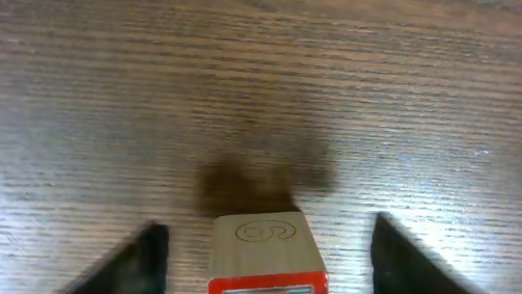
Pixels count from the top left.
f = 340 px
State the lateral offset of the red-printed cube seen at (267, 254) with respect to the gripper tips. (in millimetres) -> right: 4 mm
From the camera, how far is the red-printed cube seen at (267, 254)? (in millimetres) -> approx. 90 mm
